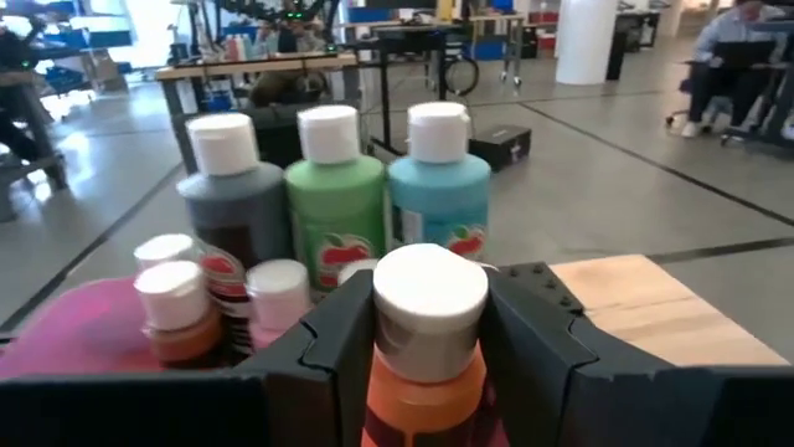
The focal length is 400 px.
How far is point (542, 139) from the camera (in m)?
3.50
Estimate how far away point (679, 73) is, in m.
5.06
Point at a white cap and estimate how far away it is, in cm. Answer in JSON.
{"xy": [221, 134], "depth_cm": 17.8}
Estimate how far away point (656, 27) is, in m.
5.45
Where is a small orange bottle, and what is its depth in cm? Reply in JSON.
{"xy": [431, 284], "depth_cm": 9.0}
